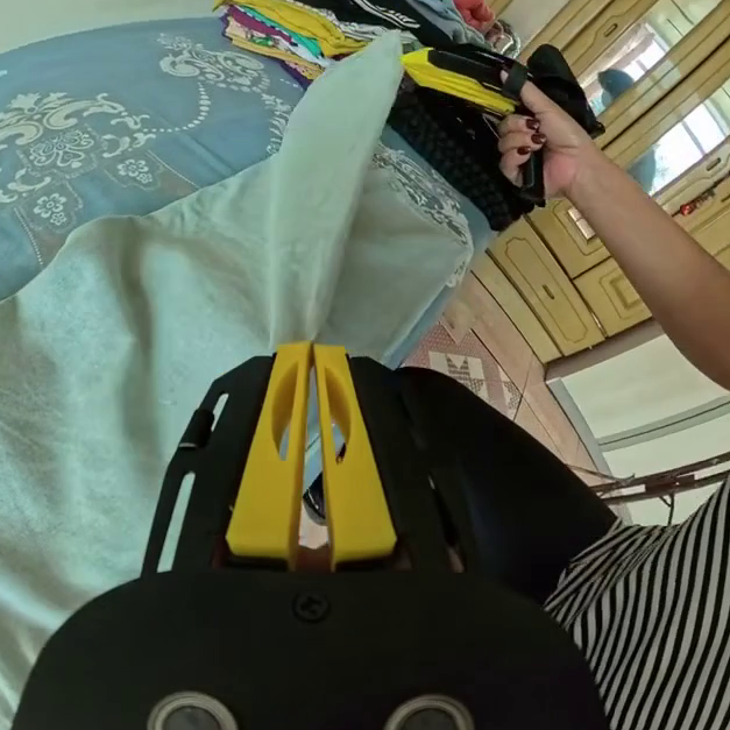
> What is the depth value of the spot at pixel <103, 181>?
I'd say 11.9 inches.
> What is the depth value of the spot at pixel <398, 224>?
I'd say 22.0 inches.
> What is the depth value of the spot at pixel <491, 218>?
I'd say 31.6 inches.
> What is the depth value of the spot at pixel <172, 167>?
I'd say 14.6 inches.
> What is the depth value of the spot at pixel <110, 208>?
I'd say 11.7 inches.
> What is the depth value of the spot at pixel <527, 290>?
I'd say 77.3 inches.
